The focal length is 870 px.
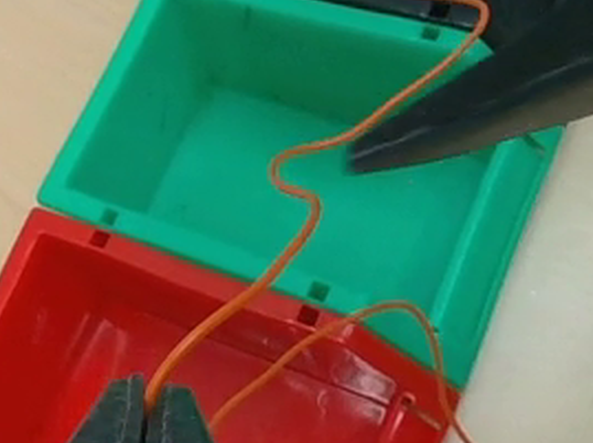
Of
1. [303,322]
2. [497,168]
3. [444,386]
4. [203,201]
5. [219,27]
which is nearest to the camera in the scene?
[303,322]

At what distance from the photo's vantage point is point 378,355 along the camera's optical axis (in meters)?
0.312

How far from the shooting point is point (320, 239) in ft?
1.319

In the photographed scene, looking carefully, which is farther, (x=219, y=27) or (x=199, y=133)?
(x=199, y=133)

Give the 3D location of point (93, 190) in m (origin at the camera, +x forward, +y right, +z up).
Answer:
(0.364, -0.087, 0.013)

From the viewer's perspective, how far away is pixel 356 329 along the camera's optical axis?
1.004ft

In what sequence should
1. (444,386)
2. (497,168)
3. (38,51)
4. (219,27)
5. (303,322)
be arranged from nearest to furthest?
(303,322)
(444,386)
(497,168)
(219,27)
(38,51)

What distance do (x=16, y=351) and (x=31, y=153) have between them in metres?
0.139

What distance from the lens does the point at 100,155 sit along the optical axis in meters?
0.362

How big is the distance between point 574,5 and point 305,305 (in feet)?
0.688

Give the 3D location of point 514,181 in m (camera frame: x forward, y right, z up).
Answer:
(0.361, 0.086, 0.015)

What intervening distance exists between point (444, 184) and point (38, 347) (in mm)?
195

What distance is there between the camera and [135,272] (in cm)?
33.0

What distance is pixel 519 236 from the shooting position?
0.359m

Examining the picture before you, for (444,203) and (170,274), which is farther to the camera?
(444,203)

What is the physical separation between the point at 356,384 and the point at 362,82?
0.129 metres

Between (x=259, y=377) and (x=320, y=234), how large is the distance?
0.242 ft

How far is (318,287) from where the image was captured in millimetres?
311

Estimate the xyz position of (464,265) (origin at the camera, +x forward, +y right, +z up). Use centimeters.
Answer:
(34.3, 6.4, -1.8)

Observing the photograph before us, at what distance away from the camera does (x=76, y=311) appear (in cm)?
37.7

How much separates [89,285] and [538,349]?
0.194 m

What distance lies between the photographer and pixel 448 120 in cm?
12.5

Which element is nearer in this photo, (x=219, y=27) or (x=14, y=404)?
(x=14, y=404)
